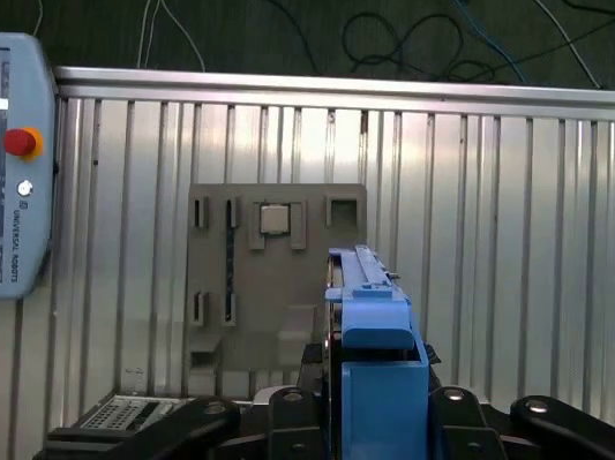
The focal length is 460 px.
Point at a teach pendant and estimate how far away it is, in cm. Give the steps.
Pixel: (4, 166)
Endpoints: (12, 32), (12, 298)
Size in pixels = 298 - 32 = 266 px
True size ≈ 29.6 cm
Distance from the camera = focal length * true size / size in pixels = 460 * 29.6 / 266 = 51.2 cm
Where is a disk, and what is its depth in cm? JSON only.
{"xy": [384, 402], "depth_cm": 11.1}
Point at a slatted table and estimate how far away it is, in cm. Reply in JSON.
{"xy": [524, 251], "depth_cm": 55.0}
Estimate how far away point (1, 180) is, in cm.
50.9
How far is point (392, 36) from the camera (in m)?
1.40
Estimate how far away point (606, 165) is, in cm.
55.5
